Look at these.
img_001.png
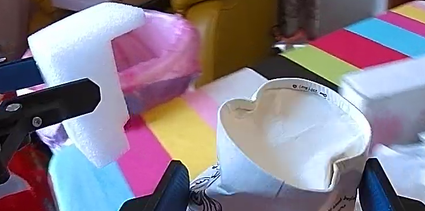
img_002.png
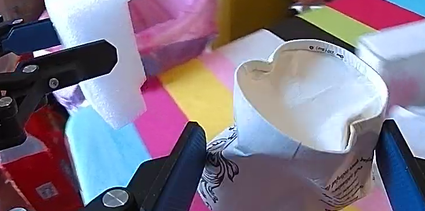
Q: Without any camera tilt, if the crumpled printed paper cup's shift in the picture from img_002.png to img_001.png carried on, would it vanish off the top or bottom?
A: bottom
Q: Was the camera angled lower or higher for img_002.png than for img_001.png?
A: lower
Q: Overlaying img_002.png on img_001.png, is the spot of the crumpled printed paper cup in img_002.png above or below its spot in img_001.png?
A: above
